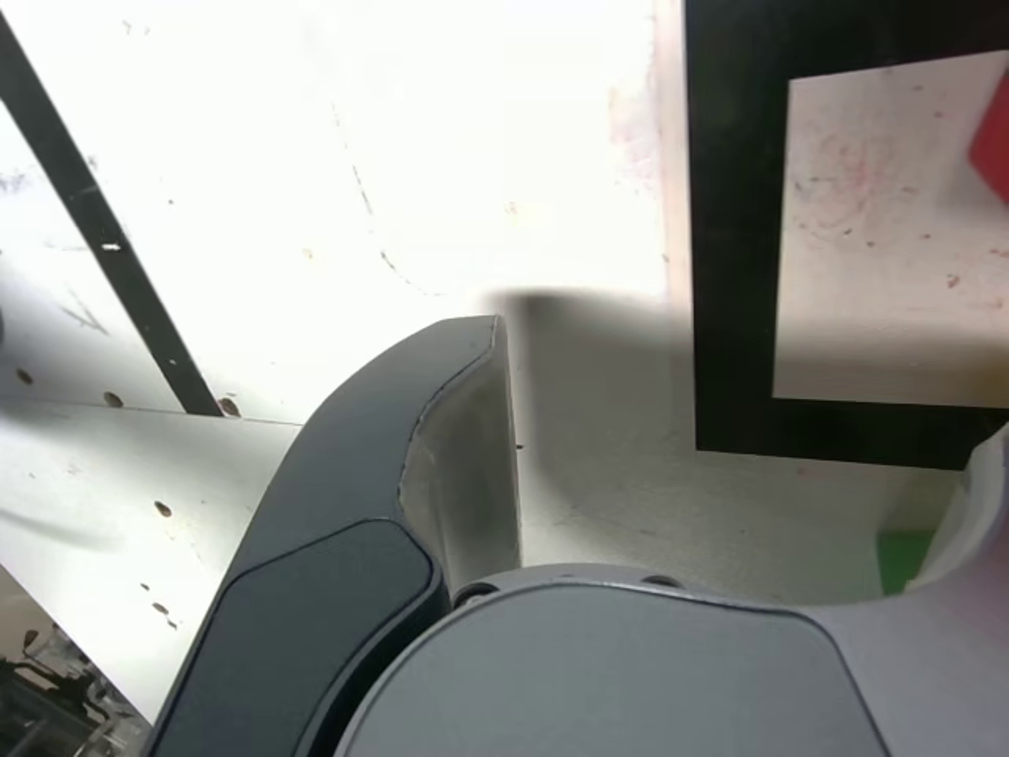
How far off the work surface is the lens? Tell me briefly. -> It's 13.0 centimeters up.
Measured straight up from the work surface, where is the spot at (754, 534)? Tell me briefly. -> Its height is 0.0 centimeters.
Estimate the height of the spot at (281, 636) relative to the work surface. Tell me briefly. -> Its height is 10.5 centimeters.
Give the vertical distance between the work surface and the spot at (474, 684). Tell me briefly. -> Its height is 10.5 centimeters.
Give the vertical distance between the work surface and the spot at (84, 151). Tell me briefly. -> Its height is 0.0 centimeters.
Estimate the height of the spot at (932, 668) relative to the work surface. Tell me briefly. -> Its height is 9.2 centimeters.
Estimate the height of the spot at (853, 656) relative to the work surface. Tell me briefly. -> Its height is 9.3 centimeters.
